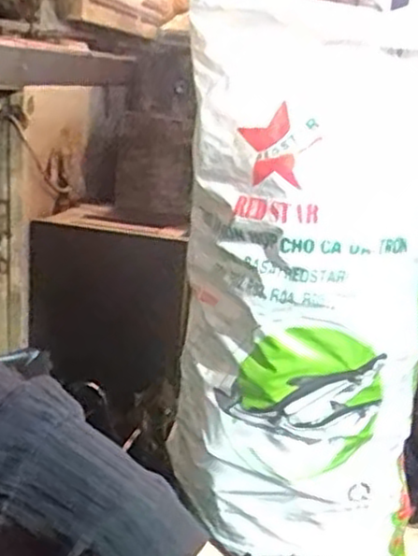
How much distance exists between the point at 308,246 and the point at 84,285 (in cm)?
84.6

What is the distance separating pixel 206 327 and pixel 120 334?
1.966 feet

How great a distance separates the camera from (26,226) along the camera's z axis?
1646 millimetres

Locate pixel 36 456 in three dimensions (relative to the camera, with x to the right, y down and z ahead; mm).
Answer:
(-79, 82, 338)

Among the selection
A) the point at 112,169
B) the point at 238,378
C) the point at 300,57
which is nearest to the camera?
the point at 300,57

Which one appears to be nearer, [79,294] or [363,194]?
[363,194]

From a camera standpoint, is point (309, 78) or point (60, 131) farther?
point (60, 131)

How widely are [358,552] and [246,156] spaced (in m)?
0.622

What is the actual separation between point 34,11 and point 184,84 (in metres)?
0.436

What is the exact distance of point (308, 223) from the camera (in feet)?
3.136

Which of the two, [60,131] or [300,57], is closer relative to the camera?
[300,57]

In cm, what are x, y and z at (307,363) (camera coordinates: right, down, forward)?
(13.3, 11.6, 99.5)

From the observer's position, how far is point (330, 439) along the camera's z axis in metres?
1.033

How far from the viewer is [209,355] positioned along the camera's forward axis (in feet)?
3.623

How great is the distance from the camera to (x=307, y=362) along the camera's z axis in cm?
99.5

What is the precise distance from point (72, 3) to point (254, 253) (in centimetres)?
142.2

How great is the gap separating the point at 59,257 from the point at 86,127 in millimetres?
360

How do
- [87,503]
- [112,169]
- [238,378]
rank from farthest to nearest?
[112,169] → [238,378] → [87,503]

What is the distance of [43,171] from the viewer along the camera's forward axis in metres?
1.753

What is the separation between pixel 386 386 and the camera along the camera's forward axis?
3.398 ft

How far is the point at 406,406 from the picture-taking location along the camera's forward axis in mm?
1086

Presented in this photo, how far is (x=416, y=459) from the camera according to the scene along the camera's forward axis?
1.494m

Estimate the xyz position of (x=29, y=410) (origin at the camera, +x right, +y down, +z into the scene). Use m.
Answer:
(-0.084, 0.063, 0.348)
